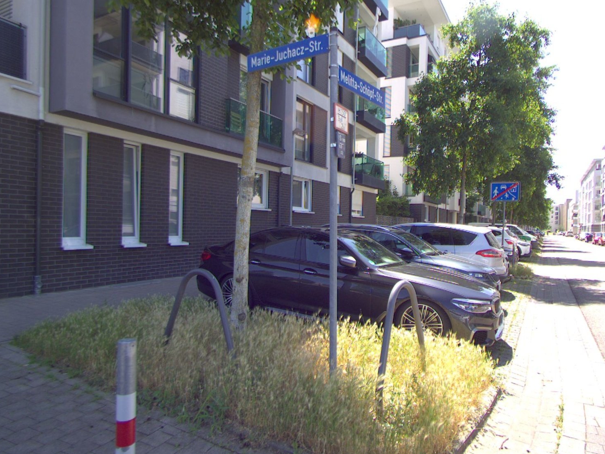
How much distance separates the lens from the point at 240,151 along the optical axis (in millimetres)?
4272

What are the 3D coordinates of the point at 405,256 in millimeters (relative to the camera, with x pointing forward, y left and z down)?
(6807, -1761, 493)

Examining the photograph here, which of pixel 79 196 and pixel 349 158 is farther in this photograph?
pixel 349 158

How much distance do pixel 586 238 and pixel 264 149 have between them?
191 feet

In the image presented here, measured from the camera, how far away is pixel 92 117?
26.9 ft

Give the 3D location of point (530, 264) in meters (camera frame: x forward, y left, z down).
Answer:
(16.18, -9.43, 1.48)

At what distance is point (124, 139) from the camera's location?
30.3 ft

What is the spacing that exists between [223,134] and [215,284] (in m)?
5.38

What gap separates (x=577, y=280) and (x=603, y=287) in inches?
41.9

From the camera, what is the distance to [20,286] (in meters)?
7.47

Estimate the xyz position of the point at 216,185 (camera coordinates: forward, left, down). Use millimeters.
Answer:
(11491, 2381, -1105)

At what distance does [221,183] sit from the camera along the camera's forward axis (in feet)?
38.3

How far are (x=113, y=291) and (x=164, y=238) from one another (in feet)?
7.76

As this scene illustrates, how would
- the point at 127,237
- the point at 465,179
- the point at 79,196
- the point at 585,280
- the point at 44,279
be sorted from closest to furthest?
the point at 44,279
the point at 79,196
the point at 127,237
the point at 585,280
the point at 465,179

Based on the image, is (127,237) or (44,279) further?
(127,237)

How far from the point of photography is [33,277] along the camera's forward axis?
24.4 feet

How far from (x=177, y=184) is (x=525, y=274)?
10988 mm

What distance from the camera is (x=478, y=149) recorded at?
1363 cm

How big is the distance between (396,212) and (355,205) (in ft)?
24.4

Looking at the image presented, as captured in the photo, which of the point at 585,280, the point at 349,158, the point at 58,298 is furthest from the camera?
the point at 349,158

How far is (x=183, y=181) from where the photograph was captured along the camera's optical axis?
10.5 metres

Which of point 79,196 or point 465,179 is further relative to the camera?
point 465,179

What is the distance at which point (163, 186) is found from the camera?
997 cm
